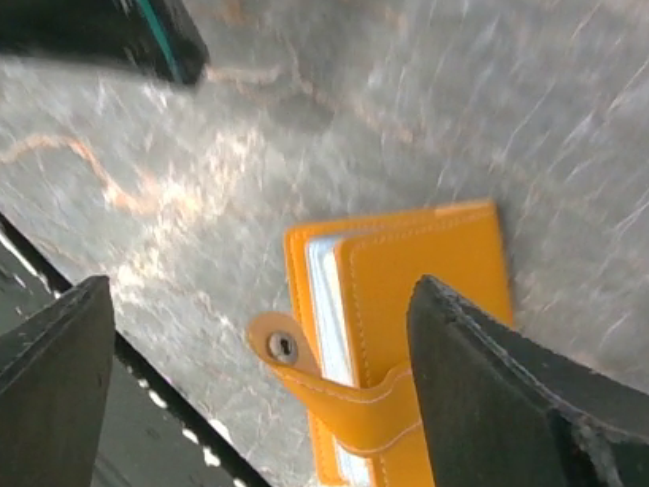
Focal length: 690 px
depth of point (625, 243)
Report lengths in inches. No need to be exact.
10 in.
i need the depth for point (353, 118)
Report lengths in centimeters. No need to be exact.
26 cm.
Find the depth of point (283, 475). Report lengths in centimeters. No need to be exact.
28 cm.
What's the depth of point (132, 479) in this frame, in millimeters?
298 mm.
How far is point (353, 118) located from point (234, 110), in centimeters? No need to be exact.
5 cm.
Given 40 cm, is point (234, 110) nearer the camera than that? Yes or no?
Yes.
